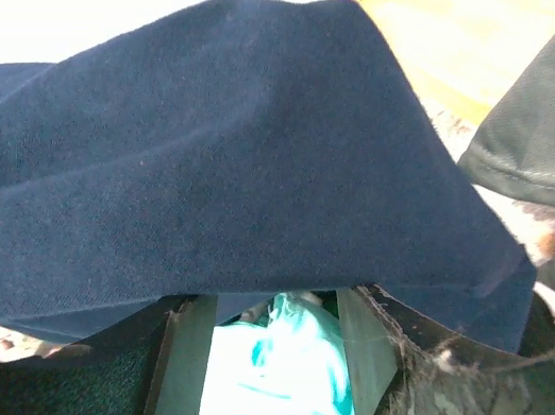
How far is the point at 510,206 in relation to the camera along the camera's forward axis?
485mm

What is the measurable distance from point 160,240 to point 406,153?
7.8 cm

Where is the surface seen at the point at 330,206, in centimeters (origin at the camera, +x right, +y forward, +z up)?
(1.5, 11.8, 0.0)

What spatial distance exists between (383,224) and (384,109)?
0.035 metres

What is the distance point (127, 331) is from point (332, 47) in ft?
0.308

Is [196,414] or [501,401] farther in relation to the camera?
[196,414]

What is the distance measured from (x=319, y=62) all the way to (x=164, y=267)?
0.072 meters

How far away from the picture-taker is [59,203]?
0.343 feet

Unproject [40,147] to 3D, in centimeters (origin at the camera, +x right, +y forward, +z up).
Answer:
(-6.7, 11.7, 1.7)

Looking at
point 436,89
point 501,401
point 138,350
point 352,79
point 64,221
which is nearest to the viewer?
point 501,401

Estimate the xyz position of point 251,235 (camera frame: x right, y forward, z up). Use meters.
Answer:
(-0.007, 0.110, -0.007)

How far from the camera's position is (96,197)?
0.104m

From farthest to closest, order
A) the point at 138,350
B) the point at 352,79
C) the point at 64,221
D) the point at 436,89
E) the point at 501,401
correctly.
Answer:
the point at 436,89, the point at 352,79, the point at 64,221, the point at 138,350, the point at 501,401

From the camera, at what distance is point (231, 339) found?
34.5 centimetres

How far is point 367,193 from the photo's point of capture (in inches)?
4.85

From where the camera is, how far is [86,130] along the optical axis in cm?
11.9

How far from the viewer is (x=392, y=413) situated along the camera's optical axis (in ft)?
0.260

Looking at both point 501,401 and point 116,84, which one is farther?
point 116,84

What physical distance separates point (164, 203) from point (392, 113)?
0.240 ft

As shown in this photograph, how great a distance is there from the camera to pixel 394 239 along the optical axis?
0.415 ft

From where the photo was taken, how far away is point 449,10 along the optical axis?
602mm

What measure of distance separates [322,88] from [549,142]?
121mm
